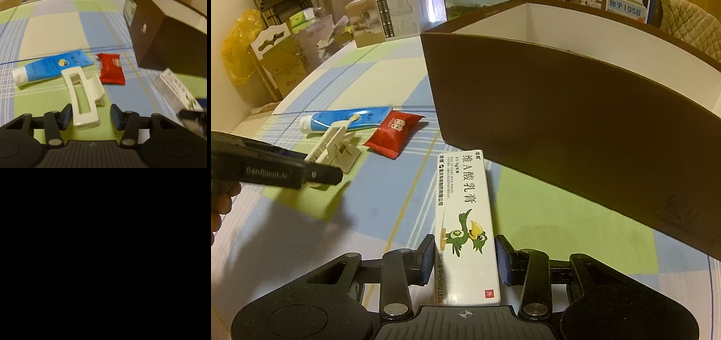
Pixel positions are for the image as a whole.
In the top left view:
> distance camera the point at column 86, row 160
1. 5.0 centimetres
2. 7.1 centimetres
1
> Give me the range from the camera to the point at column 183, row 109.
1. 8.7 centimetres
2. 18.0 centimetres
2
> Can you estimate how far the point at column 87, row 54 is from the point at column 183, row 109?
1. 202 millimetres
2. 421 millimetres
1
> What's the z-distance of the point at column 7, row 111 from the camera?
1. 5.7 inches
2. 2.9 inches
1
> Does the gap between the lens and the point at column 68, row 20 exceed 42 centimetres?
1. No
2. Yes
1
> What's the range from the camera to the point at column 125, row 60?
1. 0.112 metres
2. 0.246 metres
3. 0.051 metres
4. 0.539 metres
2
